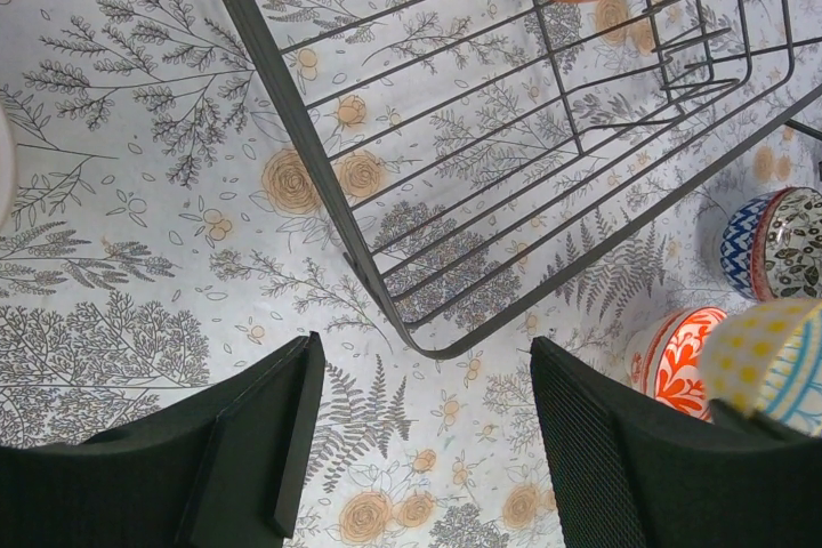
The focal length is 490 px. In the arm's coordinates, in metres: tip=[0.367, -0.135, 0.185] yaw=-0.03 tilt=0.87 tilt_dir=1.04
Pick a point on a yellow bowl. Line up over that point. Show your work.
Yellow bowl: pixel (762, 377)
Spot straight below the gripper: (286, 275)
Offset right in the picture ~ 0.223 m
Offset up in the picture ~ -0.053 m
Picture right, in the arm's axes = (cos(yaw), sin(yaw)) = (cos(-0.03), sin(-0.03)) = (1.000, -0.030)
Picture up, in the arm's axes = (-sin(yaw), cos(yaw)) = (0.030, 1.000)
Move = offset right * picture right + offset up * picture up = 0.223 * (1.000, -0.030) + (-0.053) * (0.030, 1.000) = (0.221, -0.060) m
Goal = tip + move = (0.367, -0.135) + (0.221, -0.060) = (0.588, -0.195) m
Distance to move = sqrt(0.221**2 + (-0.060)**2) = 0.229 m
Already lined up (within 0.02 m)? 0.229 >= 0.02, so no
